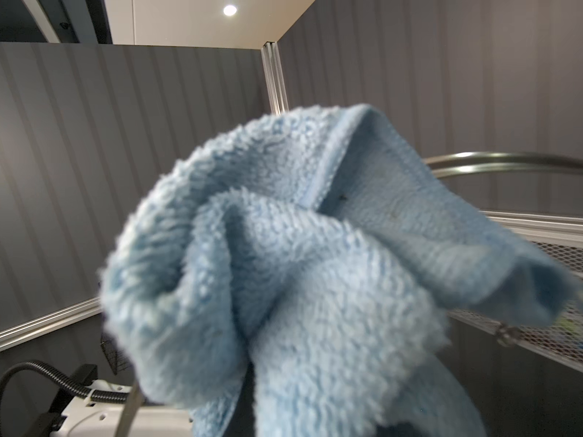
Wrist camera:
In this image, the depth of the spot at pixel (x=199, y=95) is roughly 68.7 centimeters.
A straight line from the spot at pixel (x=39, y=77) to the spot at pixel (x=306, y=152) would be 76.6 centimeters long.
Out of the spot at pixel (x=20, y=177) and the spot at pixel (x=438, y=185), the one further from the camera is the spot at pixel (x=20, y=177).
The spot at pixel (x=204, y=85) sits 69.4 centimeters from the camera.
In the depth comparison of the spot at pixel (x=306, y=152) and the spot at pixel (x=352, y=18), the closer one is the spot at pixel (x=306, y=152).
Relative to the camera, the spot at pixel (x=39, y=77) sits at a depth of 50.9 centimeters.
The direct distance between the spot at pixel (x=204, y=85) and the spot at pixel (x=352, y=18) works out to 41.9 centimeters.
